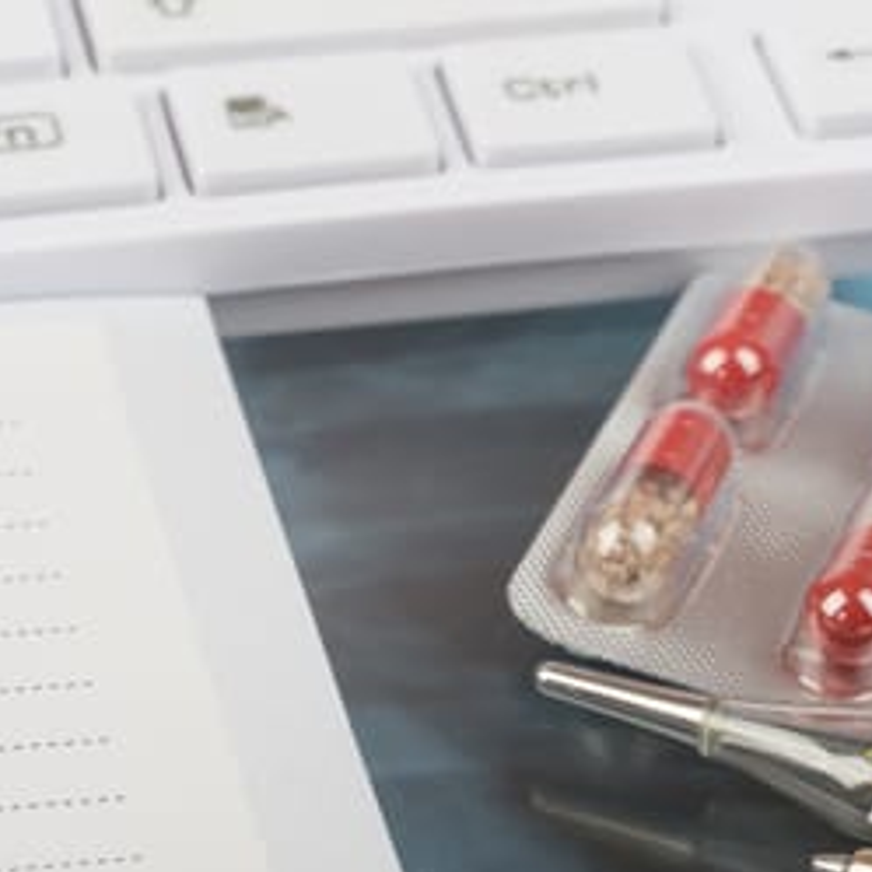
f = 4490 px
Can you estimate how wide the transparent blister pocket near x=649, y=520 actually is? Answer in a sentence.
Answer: The width of the transparent blister pocket near x=649, y=520 is 0.9cm.
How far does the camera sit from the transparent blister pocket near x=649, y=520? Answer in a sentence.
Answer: The transparent blister pocket near x=649, y=520 lies at roughly 30.5cm from the camera.
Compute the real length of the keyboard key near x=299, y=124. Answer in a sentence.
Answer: The overall length of the keyboard key near x=299, y=124 works out to 1.8cm.
